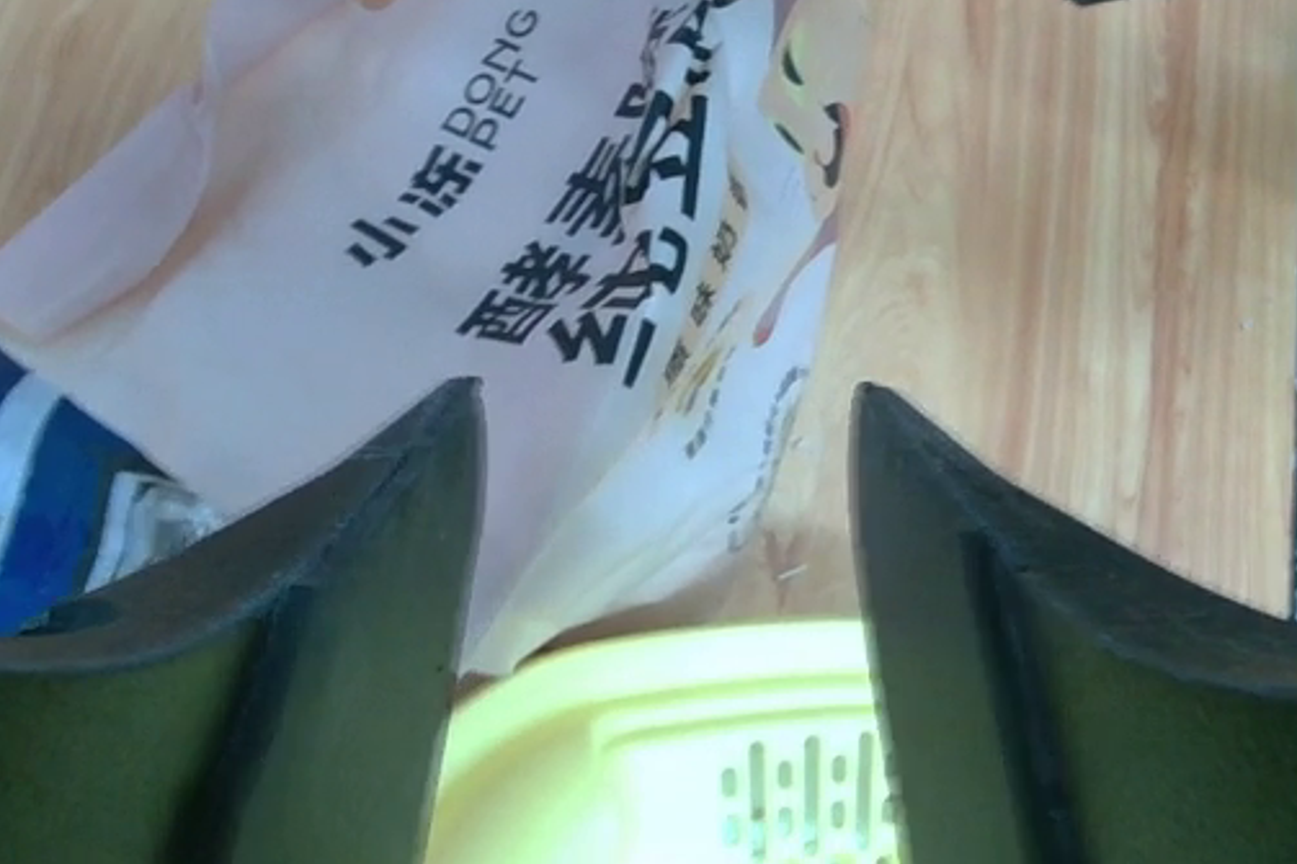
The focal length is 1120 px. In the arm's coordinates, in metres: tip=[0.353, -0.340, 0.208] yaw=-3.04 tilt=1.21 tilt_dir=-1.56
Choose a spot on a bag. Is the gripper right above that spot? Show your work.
Bag: at (483, 181)
Where the gripper would land: (606, 449)
Gap right in the picture ≈ -0.021 m
Gap up in the picture ≈ 0.057 m
Picture right, in the arm's axes = (cos(yaw), sin(yaw)) = (cos(-3.04), sin(-3.04)) = (-0.995, -0.101)
Picture up, in the arm's axes = (-sin(yaw), cos(yaw)) = (0.101, -0.995)
Move = gap right × picture right + gap up × picture up = -0.021 × (-0.995, -0.101) + 0.057 × (0.101, -0.995) = (0.027, -0.055) m
New position = tip + move = (0.353, -0.340) + (0.027, -0.055) = (0.380, -0.395) m
Length of the move = √(0.027² + (-0.055)²) = 0.061 m
Lined up (within 0.02 m)? 0.061 ≥ 0.02, so no
